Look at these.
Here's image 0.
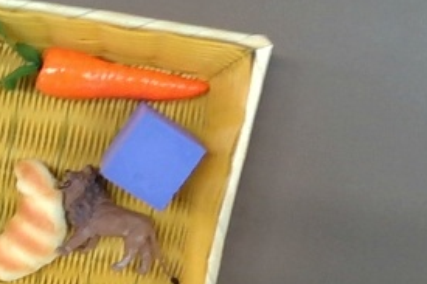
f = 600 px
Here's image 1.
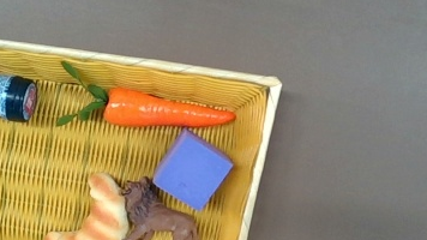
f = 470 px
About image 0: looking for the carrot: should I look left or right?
left

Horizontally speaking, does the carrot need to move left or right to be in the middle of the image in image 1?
right

